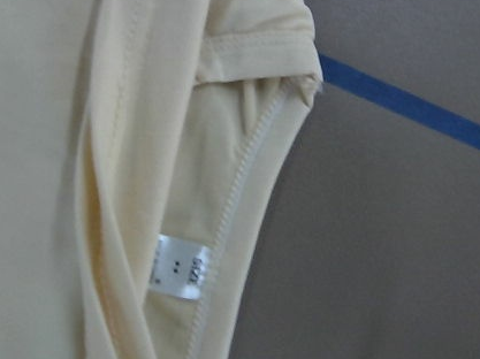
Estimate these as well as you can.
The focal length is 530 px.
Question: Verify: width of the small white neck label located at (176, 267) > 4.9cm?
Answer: no

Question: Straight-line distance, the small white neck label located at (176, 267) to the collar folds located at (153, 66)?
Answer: About 7.7cm, straight-line.

